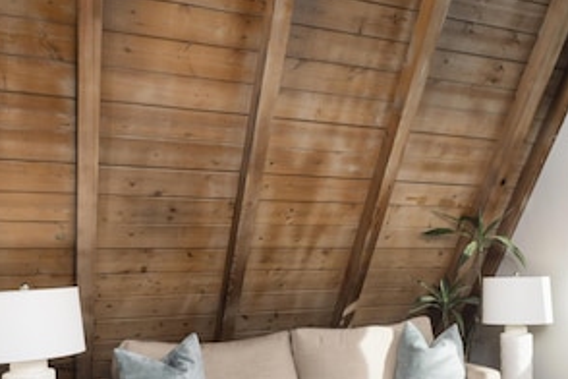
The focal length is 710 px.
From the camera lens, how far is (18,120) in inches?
133

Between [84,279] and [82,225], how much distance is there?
0.35m

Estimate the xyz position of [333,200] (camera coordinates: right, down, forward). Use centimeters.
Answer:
(28, 6, 403)

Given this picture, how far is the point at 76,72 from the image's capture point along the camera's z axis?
3289 millimetres

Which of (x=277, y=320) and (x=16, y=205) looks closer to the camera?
(x=16, y=205)

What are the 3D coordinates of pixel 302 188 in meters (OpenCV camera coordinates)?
(0.11, 0.00, 3.92)

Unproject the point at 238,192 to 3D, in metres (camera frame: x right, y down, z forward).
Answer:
(-0.22, 0.02, 3.80)

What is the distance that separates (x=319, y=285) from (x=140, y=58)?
1808 mm

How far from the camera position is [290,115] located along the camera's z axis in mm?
3634

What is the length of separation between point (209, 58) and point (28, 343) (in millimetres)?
1419

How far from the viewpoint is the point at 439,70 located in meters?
3.72

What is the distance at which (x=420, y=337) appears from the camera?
13.1 ft

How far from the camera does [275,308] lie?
444 centimetres

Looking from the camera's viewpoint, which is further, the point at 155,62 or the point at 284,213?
the point at 284,213

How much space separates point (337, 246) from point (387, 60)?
3.91 feet

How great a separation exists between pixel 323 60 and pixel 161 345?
1648 millimetres

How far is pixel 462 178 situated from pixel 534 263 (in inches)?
29.3

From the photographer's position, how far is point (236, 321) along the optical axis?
4.35 meters

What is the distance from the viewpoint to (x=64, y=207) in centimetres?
367

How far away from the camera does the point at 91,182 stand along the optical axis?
3454 millimetres
